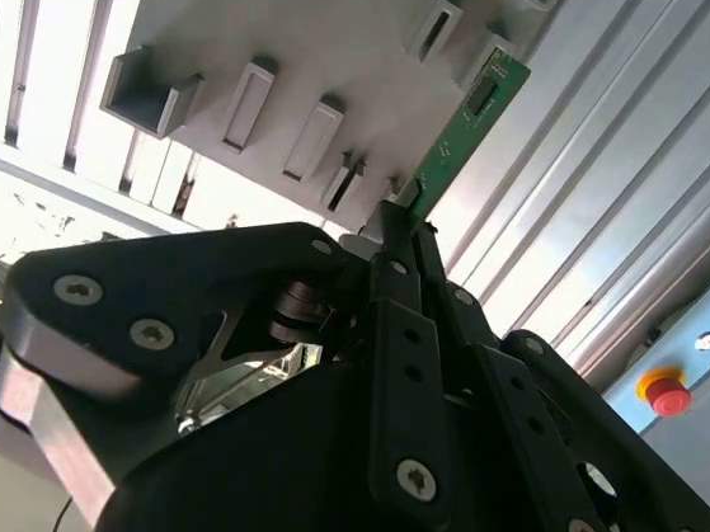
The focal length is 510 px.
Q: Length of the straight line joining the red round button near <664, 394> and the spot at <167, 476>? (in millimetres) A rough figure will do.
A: 400 millimeters
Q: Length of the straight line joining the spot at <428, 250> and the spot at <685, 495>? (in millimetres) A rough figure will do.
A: 85 millimeters
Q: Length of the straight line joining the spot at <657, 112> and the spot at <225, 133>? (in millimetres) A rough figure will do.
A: 278 millimeters
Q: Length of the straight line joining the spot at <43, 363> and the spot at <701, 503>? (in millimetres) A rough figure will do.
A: 115 millimeters
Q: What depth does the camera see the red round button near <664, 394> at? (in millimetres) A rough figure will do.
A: 363 millimeters
